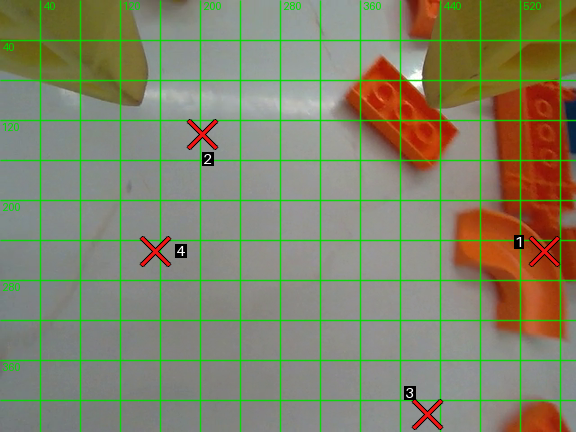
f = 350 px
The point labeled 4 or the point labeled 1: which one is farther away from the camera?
The point labeled 1
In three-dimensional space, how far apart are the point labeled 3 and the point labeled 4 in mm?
~162 mm
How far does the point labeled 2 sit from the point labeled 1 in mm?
~202 mm
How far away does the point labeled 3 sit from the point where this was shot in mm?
~184 mm
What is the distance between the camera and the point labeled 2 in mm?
~176 mm
